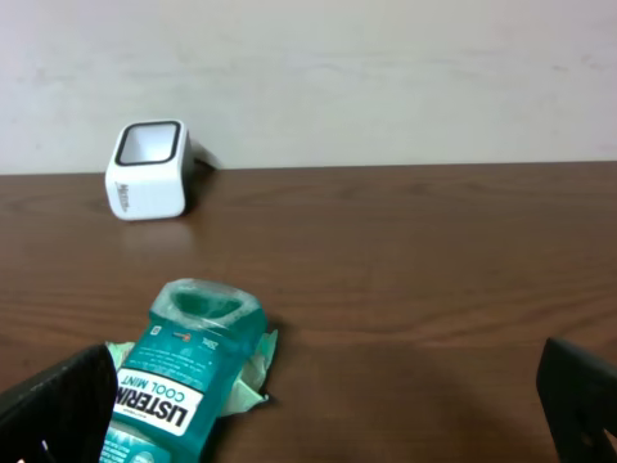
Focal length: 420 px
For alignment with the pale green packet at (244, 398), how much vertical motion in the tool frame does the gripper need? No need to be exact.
Offset is 126 mm down.
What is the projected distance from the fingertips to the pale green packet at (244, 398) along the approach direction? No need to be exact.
About 114 mm along the axis.
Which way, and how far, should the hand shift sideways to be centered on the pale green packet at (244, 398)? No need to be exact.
Probably 46 mm left.
